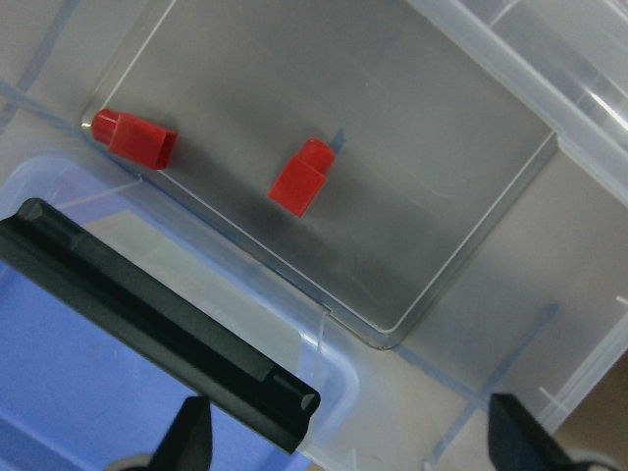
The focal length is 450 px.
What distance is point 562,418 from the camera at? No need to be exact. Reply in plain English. The estimated depth of point 562,418 from the camera is 24 centimeters.
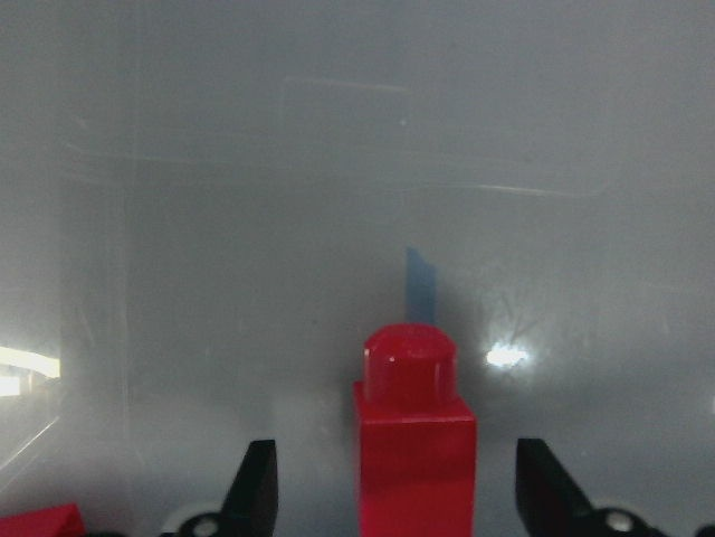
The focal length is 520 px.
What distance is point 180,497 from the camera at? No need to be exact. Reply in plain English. The estimated depth of point 180,497 from the camera is 17 centimeters.
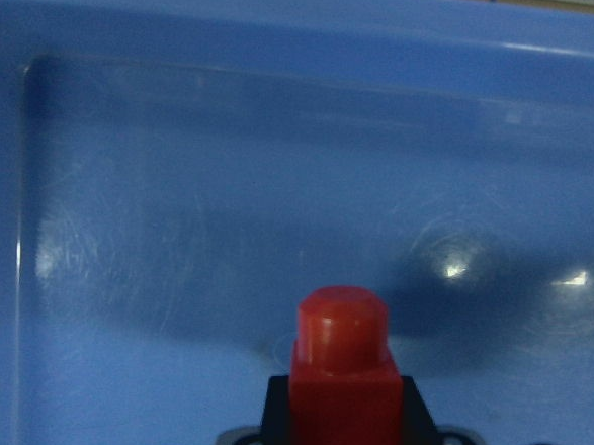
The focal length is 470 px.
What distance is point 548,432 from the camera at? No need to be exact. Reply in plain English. The estimated depth of point 548,432 from the camera is 20 centimeters.
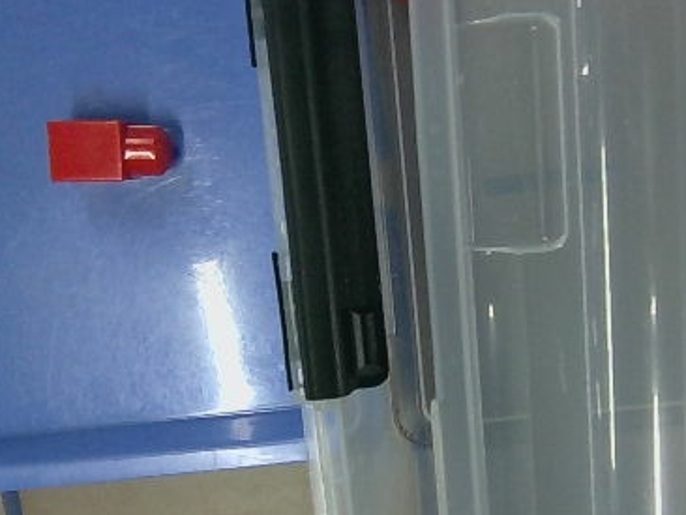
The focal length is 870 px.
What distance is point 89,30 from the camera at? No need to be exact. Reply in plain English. The estimated depth of point 89,30 from the camera is 49 centimeters.
